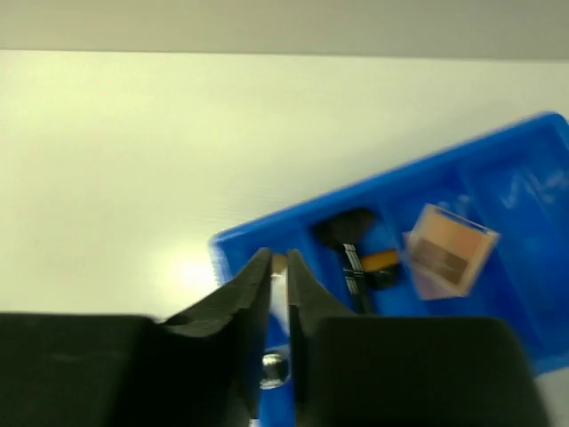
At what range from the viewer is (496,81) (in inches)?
15.82

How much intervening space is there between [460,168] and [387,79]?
15.4cm

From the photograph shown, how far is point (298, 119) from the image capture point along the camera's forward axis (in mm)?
444

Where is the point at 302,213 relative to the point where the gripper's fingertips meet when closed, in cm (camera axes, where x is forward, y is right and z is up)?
(18.5, 1.6, 1.6)

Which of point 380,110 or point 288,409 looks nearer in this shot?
point 288,409

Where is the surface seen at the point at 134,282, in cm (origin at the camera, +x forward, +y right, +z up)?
(44.6, -20.3, -9.2)

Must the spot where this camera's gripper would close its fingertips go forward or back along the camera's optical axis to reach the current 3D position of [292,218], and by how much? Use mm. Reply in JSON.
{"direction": "forward", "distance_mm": 191}

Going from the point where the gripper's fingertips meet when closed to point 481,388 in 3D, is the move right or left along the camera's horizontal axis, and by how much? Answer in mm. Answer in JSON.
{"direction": "right", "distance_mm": 22}

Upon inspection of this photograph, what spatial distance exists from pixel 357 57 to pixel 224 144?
206mm

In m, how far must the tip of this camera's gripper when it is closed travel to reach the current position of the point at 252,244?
0.233

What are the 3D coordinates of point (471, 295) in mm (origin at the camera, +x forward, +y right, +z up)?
(356, 184, -87)

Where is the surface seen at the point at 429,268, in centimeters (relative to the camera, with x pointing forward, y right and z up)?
(34.0, 13.4, -5.6)

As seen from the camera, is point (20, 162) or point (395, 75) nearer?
point (395, 75)

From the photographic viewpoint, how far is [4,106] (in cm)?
56.0

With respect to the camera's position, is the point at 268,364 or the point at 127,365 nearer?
the point at 127,365

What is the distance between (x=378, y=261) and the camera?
0.360 m

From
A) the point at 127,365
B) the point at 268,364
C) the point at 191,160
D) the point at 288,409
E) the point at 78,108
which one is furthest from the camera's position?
the point at 78,108

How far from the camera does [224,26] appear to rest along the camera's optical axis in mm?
432

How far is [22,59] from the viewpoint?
0.573m

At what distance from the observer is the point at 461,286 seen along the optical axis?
0.321m

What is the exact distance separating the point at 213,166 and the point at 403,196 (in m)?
0.239

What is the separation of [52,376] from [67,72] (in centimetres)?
65.7

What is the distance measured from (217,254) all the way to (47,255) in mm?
303

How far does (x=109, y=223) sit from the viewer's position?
1.548 ft

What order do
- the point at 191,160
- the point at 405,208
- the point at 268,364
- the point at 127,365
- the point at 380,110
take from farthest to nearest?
the point at 191,160, the point at 380,110, the point at 405,208, the point at 268,364, the point at 127,365

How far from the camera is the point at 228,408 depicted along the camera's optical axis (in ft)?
0.232

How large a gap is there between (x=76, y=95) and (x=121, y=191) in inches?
7.38
